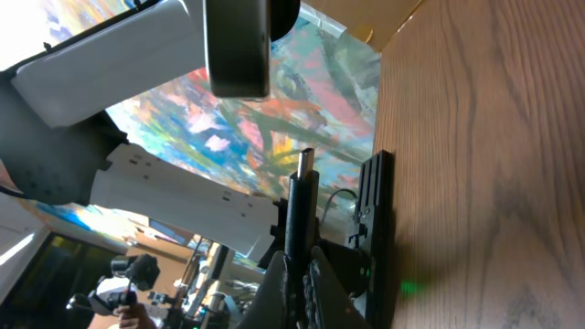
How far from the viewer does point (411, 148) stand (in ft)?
1.476

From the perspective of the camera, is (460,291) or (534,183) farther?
(460,291)

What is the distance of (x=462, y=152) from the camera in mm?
352

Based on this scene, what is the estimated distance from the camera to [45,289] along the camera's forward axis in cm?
371.7

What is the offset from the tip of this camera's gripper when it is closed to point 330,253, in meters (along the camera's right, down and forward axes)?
(0.052, 0.080, 0.282)

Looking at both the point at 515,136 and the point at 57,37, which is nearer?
the point at 515,136

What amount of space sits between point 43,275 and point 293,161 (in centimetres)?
427.2

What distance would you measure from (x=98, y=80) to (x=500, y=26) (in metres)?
0.459

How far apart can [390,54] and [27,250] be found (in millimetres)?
4876

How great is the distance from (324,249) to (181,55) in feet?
0.898

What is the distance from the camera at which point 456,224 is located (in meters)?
0.320

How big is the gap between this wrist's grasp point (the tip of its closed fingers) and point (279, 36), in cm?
18.0

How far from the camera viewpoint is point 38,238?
384.0cm

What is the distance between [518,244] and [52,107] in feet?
1.356

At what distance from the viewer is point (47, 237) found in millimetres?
3915

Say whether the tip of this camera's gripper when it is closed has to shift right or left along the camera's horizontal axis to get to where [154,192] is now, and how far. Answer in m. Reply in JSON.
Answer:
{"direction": "left", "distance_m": 0.138}

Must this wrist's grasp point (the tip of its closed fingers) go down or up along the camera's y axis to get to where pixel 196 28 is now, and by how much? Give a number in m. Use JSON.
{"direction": "up", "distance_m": 0.134}

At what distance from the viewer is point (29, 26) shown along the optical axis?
0.940 meters

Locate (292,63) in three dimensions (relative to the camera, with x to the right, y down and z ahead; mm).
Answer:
(9, -295, 877)

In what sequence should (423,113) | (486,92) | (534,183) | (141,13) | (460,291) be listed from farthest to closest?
(423,113) → (486,92) → (460,291) → (534,183) → (141,13)

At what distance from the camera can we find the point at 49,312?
143.76 inches

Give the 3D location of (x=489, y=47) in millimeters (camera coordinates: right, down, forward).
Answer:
(258, -150, 379)

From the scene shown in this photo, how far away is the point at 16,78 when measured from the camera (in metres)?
0.232

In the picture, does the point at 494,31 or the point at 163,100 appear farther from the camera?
the point at 163,100

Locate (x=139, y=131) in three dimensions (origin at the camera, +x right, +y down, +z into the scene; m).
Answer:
(-0.720, -0.153, 1.415)

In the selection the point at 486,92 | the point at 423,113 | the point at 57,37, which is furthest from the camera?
the point at 57,37

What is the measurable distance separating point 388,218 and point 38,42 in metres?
1.243
